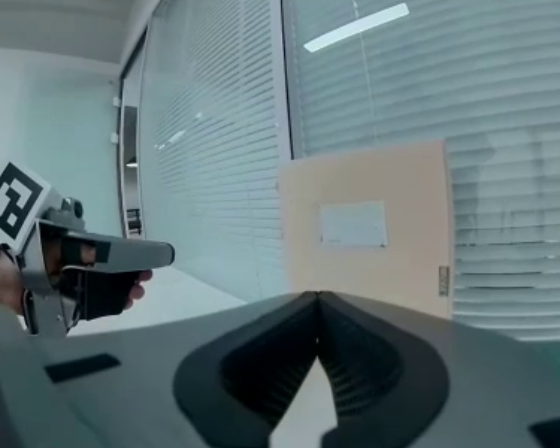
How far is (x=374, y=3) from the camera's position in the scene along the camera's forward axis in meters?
0.25

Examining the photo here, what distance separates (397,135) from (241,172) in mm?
388

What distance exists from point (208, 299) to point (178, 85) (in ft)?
2.60

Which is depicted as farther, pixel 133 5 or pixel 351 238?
pixel 133 5

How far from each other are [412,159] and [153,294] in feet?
2.52

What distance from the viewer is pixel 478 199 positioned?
0.771 ft

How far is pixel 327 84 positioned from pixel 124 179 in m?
2.12

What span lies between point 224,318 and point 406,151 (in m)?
0.23

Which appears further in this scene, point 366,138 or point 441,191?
point 366,138

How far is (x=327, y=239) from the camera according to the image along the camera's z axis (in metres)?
0.30

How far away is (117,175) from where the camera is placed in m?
1.81

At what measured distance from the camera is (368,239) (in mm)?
263

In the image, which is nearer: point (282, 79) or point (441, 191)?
point (441, 191)

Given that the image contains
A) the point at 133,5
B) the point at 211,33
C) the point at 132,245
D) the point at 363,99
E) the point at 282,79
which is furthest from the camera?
the point at 133,5

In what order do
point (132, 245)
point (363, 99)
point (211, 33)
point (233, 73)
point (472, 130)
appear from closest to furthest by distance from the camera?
point (132, 245)
point (472, 130)
point (363, 99)
point (233, 73)
point (211, 33)

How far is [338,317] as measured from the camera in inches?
3.52

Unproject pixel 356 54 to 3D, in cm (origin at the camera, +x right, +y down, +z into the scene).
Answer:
(12.7, -29.3, 30.5)

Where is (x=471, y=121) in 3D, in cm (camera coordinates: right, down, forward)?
(25.9, -12.9, 21.7)

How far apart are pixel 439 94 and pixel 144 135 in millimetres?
1323

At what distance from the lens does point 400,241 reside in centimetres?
23.6

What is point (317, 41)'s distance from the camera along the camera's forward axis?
1.140 feet

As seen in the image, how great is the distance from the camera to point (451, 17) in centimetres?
18.3

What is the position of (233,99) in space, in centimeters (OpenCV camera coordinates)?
(-13.4, -32.9, 54.7)
